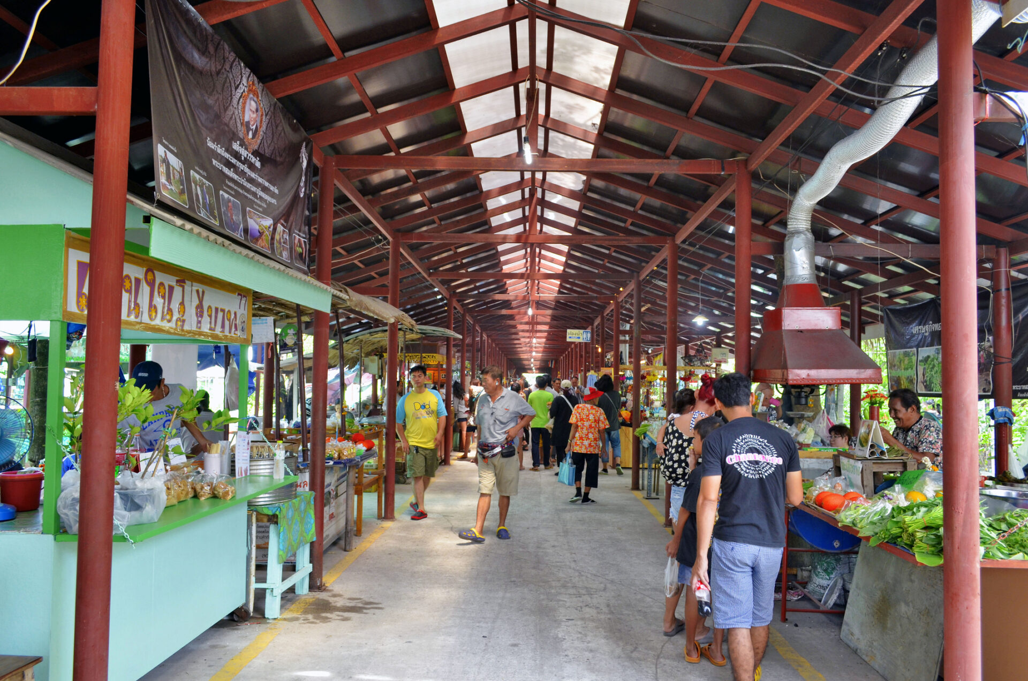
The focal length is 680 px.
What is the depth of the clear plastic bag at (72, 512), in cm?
334.2
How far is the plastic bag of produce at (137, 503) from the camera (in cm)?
355.7
